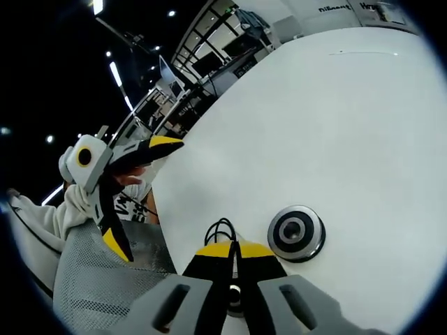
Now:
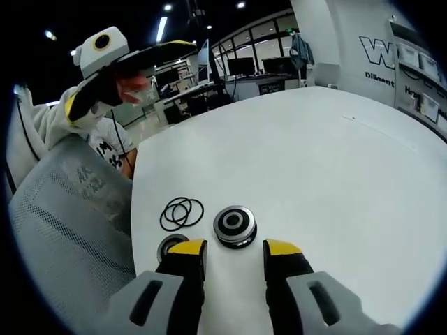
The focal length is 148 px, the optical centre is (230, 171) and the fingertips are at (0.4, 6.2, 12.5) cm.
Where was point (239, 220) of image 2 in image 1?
[300, 228]
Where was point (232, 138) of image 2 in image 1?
[236, 131]
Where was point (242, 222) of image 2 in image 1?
[305, 228]
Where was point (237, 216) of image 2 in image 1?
[296, 222]
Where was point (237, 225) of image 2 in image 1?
[300, 235]
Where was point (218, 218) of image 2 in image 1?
[272, 235]
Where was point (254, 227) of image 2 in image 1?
[321, 226]
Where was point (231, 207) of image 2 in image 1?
[281, 213]
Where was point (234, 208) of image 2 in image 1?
[285, 213]
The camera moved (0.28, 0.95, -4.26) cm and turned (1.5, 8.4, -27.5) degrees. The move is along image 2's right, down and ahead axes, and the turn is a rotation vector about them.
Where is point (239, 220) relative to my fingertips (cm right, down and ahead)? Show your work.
Match in image 1: (300, 228)
Lens distortion: too large to triangulate
Depth by eye ~ 13.7 cm
Right of the camera ~ 0.8 cm
Down from the camera ~ 4.8 cm
Offset = (right, down, depth) - fingertips = (0.8, 4.8, 13.7) - (0.4, 6.2, 12.5) = (0.4, -1.4, 1.2) cm
Between the fingers? maybe
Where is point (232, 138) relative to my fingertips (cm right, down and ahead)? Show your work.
Match in image 1: (236, 131)
Lens distortion: small
Corrected for the turn = (236, 131) rotated by (-1.5, -8.4, 27.5) degrees = (232, 137)
Shift in y = 137 - 138 = -1 px, too small to triangulate
Depth by eye ~ 33.0 cm
Right of the camera = (x - centre x) * depth / focal length = (232 - 230) * 33.0 / 148 = 0.4 cm
Down from the camera = (y - centre y) * depth / focal length = (138 - 171) * 33.0 / 148 = -7.4 cm
Offset = (right, down, depth) - fingertips = (0.4, -7.4, 33.0) - (0.4, 6.2, 12.5) = (0.0, -13.6, 20.5) cm
Between the fingers? no
